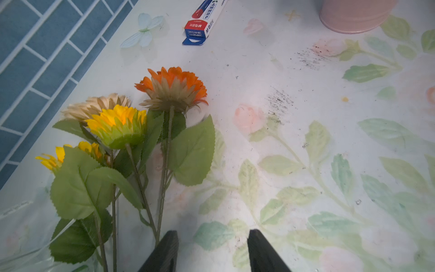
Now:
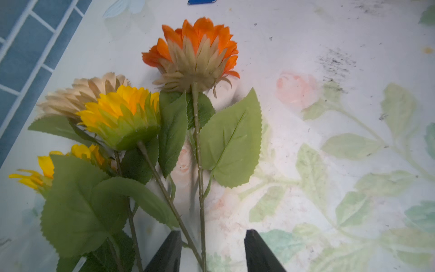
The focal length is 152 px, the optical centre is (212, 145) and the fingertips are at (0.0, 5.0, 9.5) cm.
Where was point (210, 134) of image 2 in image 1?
[178, 144]
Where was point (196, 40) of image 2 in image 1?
[169, 79]
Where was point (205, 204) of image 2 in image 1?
[167, 196]
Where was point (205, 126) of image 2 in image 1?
[175, 138]
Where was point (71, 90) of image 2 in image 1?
[85, 103]
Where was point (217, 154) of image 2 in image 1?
[181, 159]
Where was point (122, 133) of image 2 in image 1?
[113, 136]
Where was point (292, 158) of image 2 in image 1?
[236, 169]
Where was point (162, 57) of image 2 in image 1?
[147, 87]
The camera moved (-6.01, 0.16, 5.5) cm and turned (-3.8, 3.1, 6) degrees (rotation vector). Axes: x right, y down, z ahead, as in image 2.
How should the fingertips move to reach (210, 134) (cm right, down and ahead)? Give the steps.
Match in image 1: (178, 144)
Lens distortion: small
Corrected for the turn = (178, 144) rotated by (3.8, -3.1, -6) degrees = (169, 138)
Disparity in x = 169 - 210 = -41 px
Pixels from centre = 169 - 212 = -43 px
Depth = (focal length * move right - pixels from centre * move ahead) / disparity = (152 * (-6.01) - (-43) * 5.5) / (-41) = (-913.52 - (-236.5)) / (-41) = -677.02 / (-41) = 16.5 cm
Right of the camera = (x - centre x) * depth / focal length = (210 - 212) * 16.5 / 152 = -0.2 cm
Down from the camera = (y - centre y) * depth / focal length = (134 - 145) * 16.5 / 152 = -1.2 cm
From the fingertips = (right, down, depth) - fingertips = (-0.2, -1.2, 16.5) - (0.0, 5.0, 9.5) = (-0.2, -6.2, 7.0) cm
Between the fingers? no
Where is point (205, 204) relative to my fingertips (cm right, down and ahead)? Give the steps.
Match in image 1: (167, 196)
Lens distortion: small
Corrected for the turn = (167, 196) rotated by (3.8, -3.1, -6) degrees = (164, 191)
Disparity in x = 164 - 205 = -41 px
Pixels from centre = 164 - 212 = -48 px
Depth = (focal length * move right - pixels from centre * move ahead) / disparity = (152 * (-6.01) - (-48) * 5.5) / (-41) = (-913.52 - (-264)) / (-41) = -649.52 / (-41) = 15.8 cm
Right of the camera ~ -0.8 cm
Down from the camera ~ 5.7 cm
From the fingertips = (right, down, depth) - fingertips = (-0.8, 5.7, 15.8) - (0.0, 5.0, 9.5) = (-0.8, 0.7, 6.3) cm
Between the fingers? no
